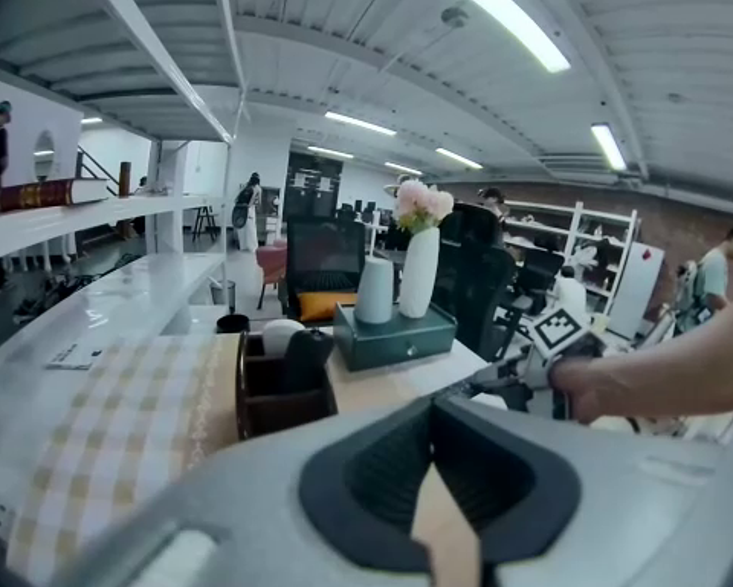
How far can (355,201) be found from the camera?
490.0cm

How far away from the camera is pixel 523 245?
3551 millimetres

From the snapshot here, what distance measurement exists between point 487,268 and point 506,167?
190.13 inches

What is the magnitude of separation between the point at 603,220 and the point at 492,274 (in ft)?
13.019

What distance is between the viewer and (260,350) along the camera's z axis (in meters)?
0.303

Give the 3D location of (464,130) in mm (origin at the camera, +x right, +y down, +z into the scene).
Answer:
(1586, -2873, 3229)

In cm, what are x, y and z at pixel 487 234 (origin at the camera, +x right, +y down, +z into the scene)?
(46.8, -23.4, 79.8)

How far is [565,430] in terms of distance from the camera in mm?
52

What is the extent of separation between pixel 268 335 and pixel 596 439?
1.015 feet

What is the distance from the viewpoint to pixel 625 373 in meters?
0.137

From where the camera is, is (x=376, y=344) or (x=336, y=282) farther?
(x=336, y=282)

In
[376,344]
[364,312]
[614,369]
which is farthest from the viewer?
[364,312]

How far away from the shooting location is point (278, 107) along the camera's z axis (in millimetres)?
3580

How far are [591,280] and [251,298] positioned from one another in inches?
195.75

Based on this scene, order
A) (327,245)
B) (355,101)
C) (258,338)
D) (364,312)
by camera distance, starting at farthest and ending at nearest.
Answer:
(355,101), (327,245), (364,312), (258,338)

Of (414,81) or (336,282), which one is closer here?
(336,282)

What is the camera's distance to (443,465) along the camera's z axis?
9.2 centimetres

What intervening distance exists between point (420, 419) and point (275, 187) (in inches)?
213.01

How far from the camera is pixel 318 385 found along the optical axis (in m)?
0.268

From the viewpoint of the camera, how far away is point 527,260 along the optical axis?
2128 mm

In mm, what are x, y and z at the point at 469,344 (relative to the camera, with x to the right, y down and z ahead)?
(484, 252, 1010)

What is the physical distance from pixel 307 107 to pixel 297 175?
4.925 ft

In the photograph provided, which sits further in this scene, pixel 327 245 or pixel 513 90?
pixel 513 90
